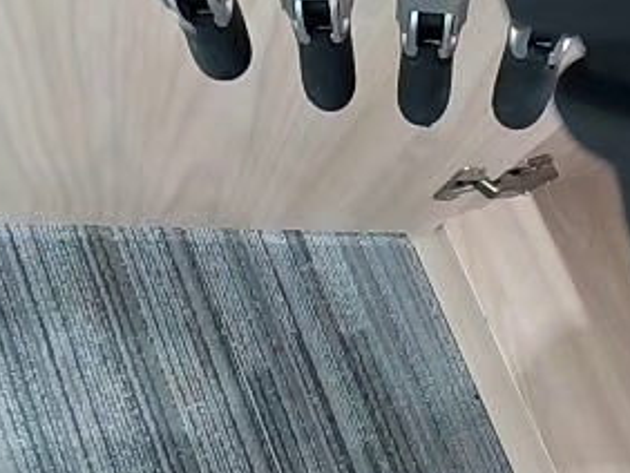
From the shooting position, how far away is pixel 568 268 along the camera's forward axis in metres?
0.66

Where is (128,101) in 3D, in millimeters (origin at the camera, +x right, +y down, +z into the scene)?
(-101, -73, 399)

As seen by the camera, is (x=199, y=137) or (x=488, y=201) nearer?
(x=199, y=137)

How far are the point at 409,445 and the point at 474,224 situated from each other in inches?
8.40

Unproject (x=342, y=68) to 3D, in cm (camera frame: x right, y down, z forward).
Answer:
(0.8, -4.3, 18.2)

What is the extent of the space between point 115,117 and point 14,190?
124 mm

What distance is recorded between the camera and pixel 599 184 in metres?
0.70

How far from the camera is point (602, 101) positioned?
6.6 centimetres

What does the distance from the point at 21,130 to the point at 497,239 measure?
0.41 meters

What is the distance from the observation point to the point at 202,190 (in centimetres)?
51.9

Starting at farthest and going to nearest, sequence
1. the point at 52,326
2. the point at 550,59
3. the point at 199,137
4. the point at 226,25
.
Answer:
the point at 52,326 → the point at 199,137 → the point at 226,25 → the point at 550,59

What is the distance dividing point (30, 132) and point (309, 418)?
32.4 centimetres

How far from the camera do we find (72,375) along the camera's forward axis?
22.14 inches

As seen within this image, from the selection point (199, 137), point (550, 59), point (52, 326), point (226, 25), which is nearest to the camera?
point (550, 59)

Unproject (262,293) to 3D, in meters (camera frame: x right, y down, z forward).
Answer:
(-0.046, 0.051, 0.629)

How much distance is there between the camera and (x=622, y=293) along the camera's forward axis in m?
0.66

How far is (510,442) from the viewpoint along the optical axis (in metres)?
0.63

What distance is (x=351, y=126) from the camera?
17.75 inches

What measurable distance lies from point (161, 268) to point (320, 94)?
0.44 metres

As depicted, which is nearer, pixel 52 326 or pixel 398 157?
pixel 398 157

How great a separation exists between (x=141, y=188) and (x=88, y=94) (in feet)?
0.41

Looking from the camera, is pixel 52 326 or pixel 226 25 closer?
pixel 226 25

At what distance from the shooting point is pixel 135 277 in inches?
23.67
